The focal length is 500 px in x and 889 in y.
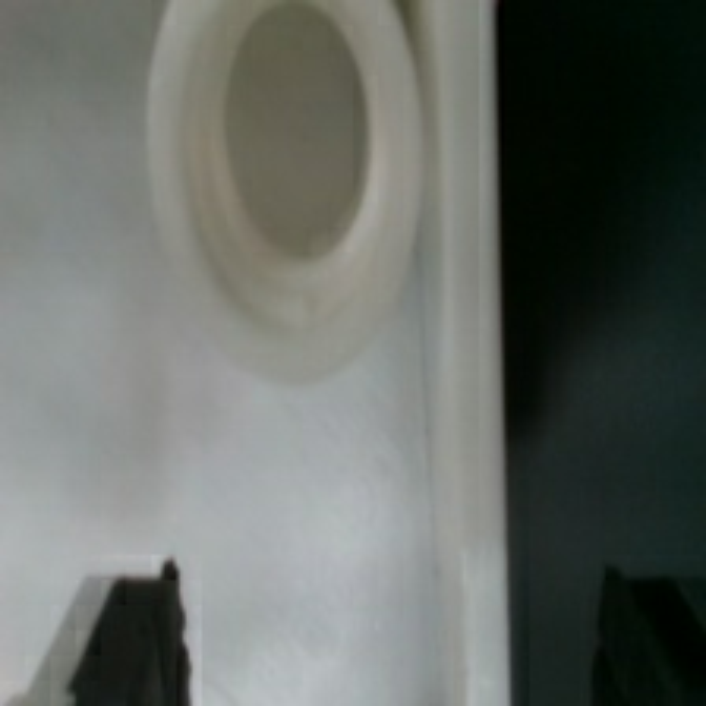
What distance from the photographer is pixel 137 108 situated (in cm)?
9.7

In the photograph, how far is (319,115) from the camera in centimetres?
10.0

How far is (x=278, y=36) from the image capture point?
96 millimetres

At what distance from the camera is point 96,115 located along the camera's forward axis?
9.7 centimetres

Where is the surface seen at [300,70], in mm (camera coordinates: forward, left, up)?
(98, 11, 31)

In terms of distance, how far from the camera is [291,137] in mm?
100

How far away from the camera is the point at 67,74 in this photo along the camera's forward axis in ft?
0.313

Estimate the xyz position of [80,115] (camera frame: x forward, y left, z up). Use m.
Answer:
(0.097, 0.054, 0.025)

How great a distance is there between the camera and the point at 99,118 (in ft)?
0.319

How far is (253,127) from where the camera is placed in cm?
10.0

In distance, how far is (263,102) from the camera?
0.099 metres

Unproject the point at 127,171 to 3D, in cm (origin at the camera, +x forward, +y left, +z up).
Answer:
(10.0, 4.6, 2.0)

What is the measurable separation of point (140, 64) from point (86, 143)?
0.014 meters
